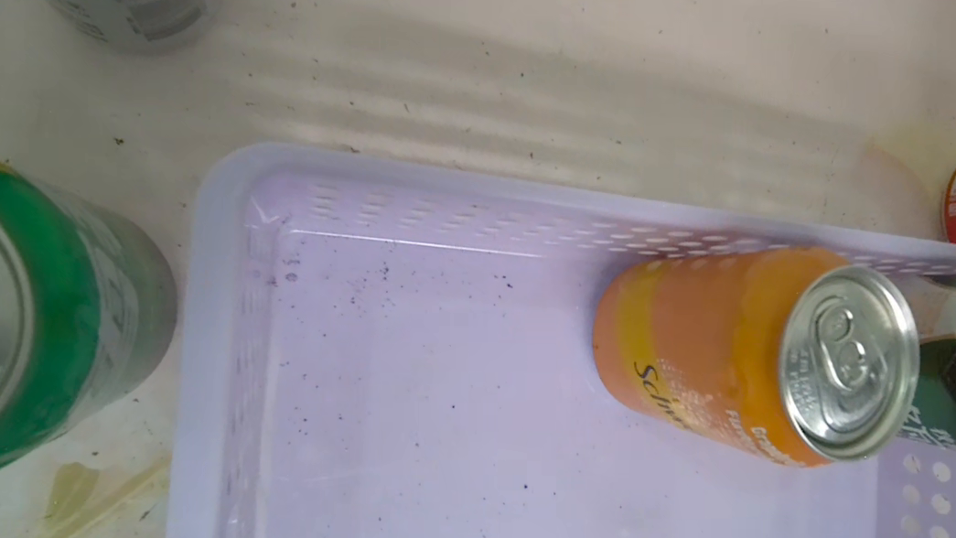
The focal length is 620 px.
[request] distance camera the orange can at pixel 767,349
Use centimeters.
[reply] Looks like 17.4cm.
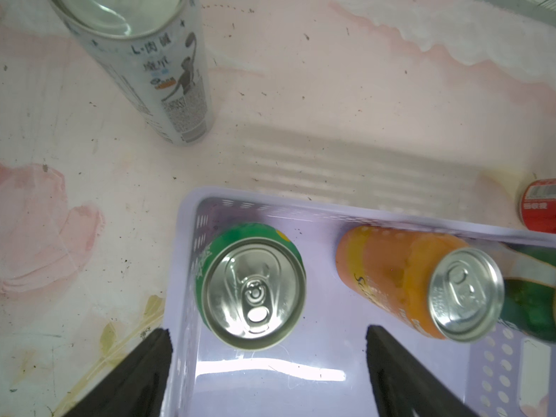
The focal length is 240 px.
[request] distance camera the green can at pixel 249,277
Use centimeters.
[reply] Looks like 12.4cm.
